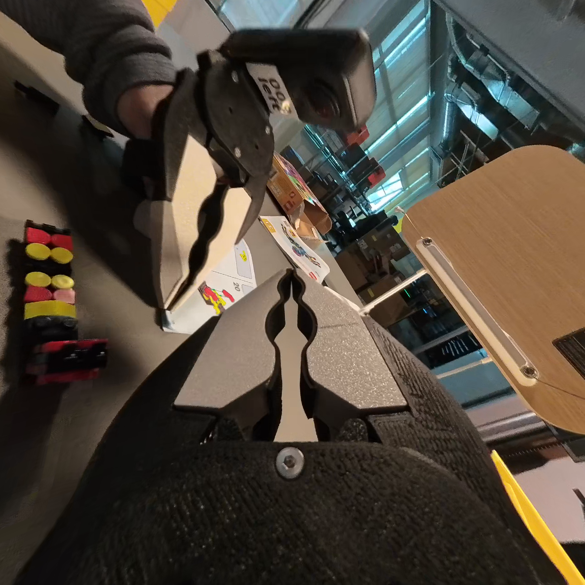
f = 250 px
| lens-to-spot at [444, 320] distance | 422.9 cm. |
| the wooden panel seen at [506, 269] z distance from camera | 32.1 cm. |
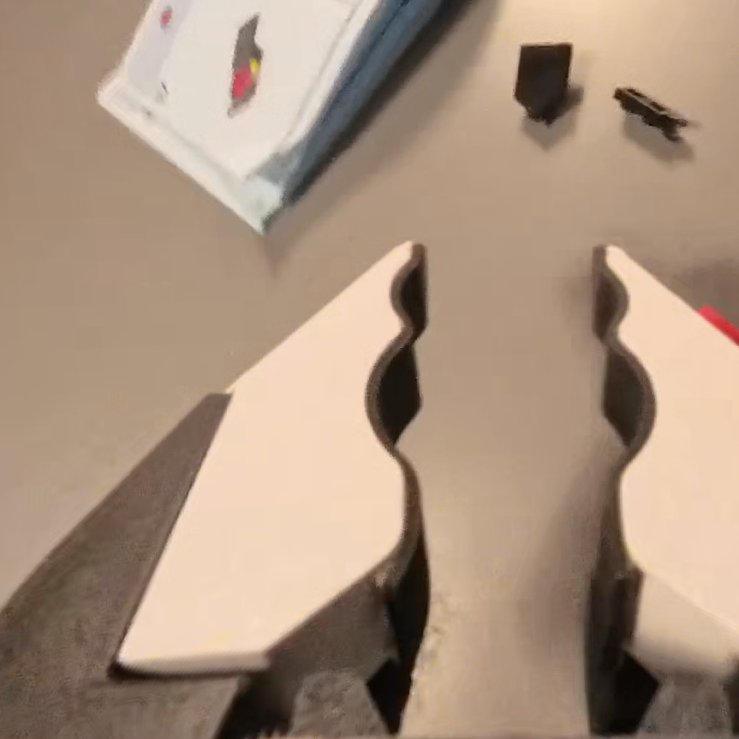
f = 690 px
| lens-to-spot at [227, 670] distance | 6.8 cm. |
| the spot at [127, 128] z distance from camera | 26.9 cm. |
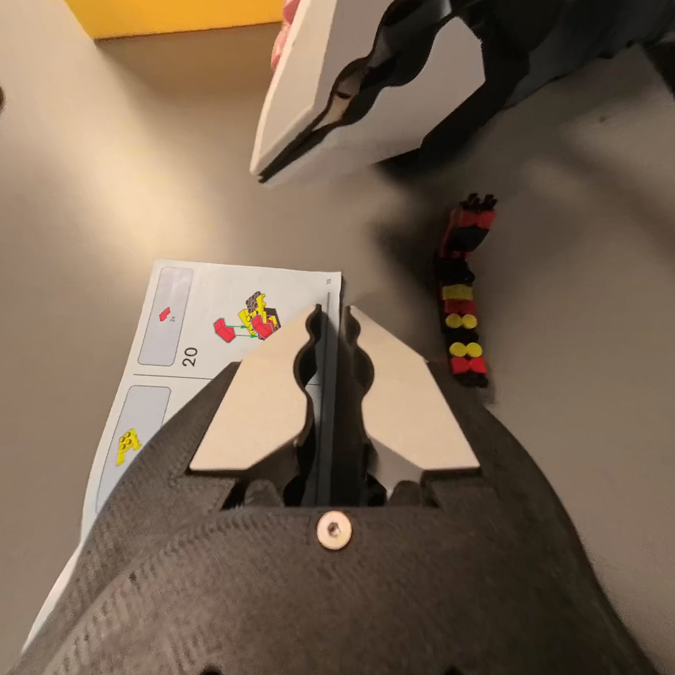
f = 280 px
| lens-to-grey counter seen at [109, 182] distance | 17.0 cm. |
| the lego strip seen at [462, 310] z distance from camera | 15.1 cm. |
